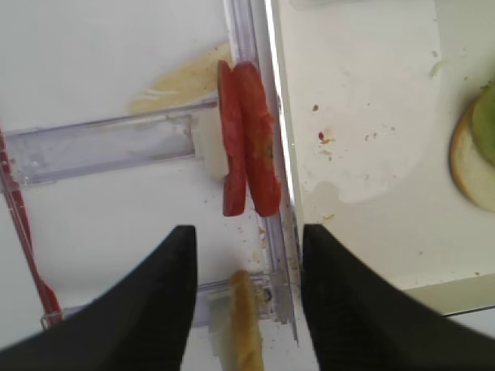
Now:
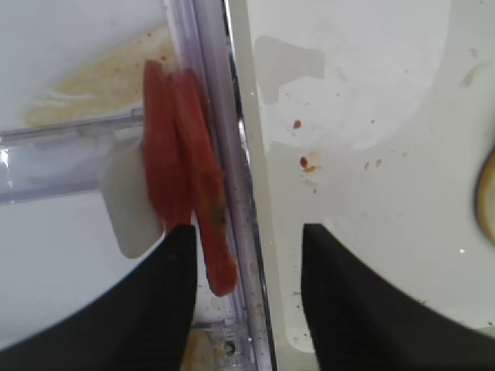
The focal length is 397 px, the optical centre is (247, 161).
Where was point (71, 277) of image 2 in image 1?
[150, 232]
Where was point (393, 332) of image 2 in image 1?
on the gripper
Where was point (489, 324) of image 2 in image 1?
[476, 274]
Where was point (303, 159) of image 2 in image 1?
[320, 133]
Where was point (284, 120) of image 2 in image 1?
[307, 105]
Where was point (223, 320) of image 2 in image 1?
[261, 271]
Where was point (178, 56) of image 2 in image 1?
[234, 62]
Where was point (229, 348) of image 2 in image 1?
[267, 296]
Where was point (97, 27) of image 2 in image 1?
[182, 44]
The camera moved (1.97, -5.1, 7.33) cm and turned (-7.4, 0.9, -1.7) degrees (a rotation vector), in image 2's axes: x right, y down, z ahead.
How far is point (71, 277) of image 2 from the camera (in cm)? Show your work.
Same point in image 1: (150, 232)
Lens distortion: small
Without the rotation = (150, 232) rotated by (7.4, -0.9, 1.7) degrees = (143, 177)
Parallax in y = 177 − 277 = -100 px
Pixels from centre = 177 − 161 = 16 px
Depth = (focal length × move down − pixels from centre × move ahead) / parallax = (397 × (-5.1) − 16 × 7.33) / (-100) = (-2024.7 − 117.28) / (-100) = -2141.98 / (-100) = 21.4 cm
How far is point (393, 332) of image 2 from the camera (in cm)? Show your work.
Same point in image 1: it moves with the camera, so can't triangulate
Depth ≈ 6.4 cm
